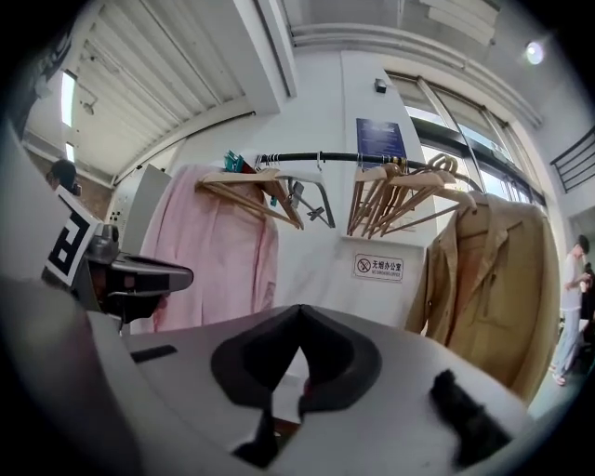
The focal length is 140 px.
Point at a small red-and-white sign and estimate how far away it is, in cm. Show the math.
Pixel: (379, 266)
Edge pixels: (376, 279), (379, 255)
Size in the image = sqrt((379 - 376)**2 + (279 - 255)**2) = 24 px
Physical size ~ 11.2 cm
Distance from the camera = focal length * physical size / size in the image = 140 * 11.2 / 24 = 65.3 cm
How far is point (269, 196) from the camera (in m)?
0.56
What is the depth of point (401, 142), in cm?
67.5
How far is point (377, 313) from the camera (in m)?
0.57
